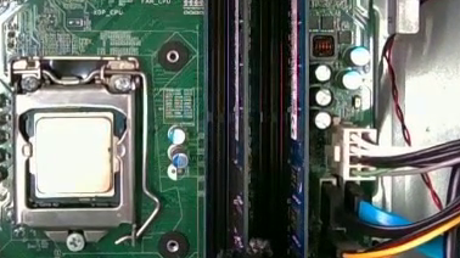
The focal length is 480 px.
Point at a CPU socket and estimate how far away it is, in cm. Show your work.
Pixel: (74, 102)
Edge pixels: (77, 57), (77, 230)
Apparent size = 230 - 57 = 173 px
Actual size ~ 6.7 cm
Distance = focal length * actual size / apparent size = 480 * 6.7 / 173 = 18.6 cm
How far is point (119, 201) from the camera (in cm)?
18.6
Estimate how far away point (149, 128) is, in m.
0.190
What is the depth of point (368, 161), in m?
0.165
